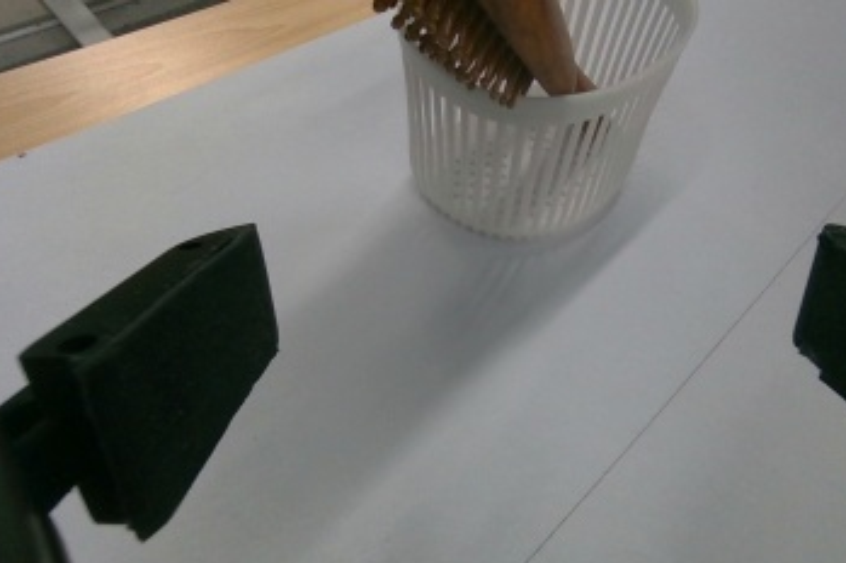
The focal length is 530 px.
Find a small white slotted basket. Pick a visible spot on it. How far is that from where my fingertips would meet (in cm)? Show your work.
Where the fingertips would meet: pixel (525, 268), depth ≈ 10.8 cm
Small white slotted basket: pixel (522, 168), depth ≈ 22.2 cm
Ahead = object depth − fingertip depth = 22.2 − 10.8 = 11.4 cm
Right of the fingertips ≈ 0.4 cm
Down from the fingertips ≈ -4.7 cm
Distance = √(ahead² + right² + down²) = √(11.4² + 0.4² + (-4.7)²) = 12.3 cm
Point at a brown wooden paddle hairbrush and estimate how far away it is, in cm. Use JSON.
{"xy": [500, 42], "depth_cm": 16.6}
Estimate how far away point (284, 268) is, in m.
0.24
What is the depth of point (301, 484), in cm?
19.4
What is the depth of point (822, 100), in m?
0.36
